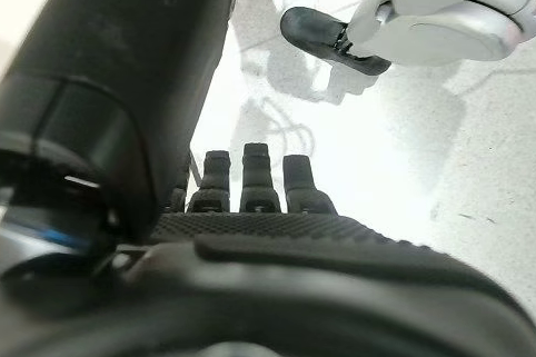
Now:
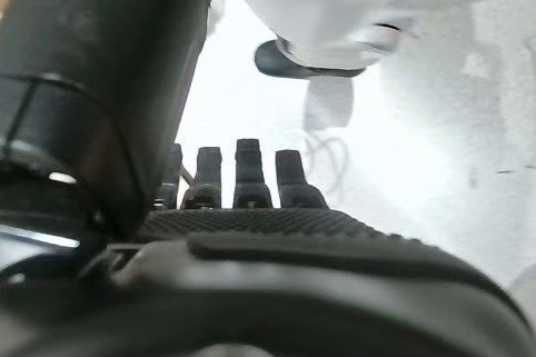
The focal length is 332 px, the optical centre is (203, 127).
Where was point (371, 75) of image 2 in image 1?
[386, 81]
